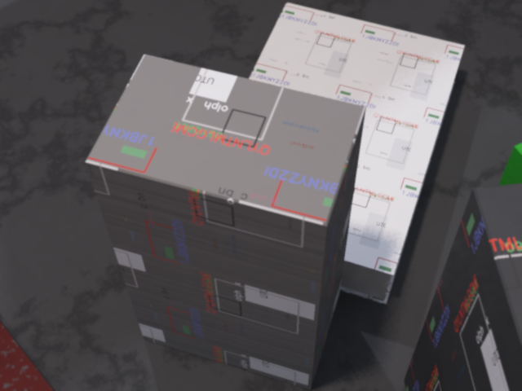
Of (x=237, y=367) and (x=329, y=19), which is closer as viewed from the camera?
(x=237, y=367)

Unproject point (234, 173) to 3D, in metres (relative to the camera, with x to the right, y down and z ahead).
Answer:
(-0.010, -0.008, 0.307)

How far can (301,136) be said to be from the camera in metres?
0.317

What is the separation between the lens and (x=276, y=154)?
12.29 inches

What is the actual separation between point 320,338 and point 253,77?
0.597 feet

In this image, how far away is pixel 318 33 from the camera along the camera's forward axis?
53.3cm

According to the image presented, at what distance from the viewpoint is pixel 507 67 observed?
0.562 meters

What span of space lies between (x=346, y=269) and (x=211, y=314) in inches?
3.64

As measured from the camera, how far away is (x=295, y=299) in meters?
0.351

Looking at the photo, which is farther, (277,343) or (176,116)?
(277,343)

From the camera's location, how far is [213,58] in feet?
1.872

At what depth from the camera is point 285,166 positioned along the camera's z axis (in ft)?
1.014

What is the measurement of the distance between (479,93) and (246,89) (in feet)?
0.880

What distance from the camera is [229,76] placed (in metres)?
0.335

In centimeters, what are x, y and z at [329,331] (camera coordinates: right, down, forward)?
(3.8, 7.6, 45.4)

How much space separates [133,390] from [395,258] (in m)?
0.158

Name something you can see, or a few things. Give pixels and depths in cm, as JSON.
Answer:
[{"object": "box", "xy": [229, 213], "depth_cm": 30.9}]

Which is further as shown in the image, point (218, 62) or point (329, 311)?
point (218, 62)
